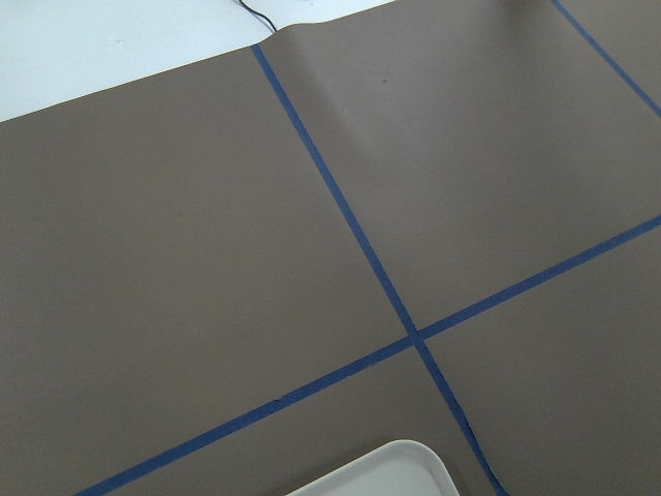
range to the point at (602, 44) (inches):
24
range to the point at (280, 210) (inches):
19
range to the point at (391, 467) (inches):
15
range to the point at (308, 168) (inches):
20
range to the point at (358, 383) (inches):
16
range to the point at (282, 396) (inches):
16
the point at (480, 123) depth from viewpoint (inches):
21
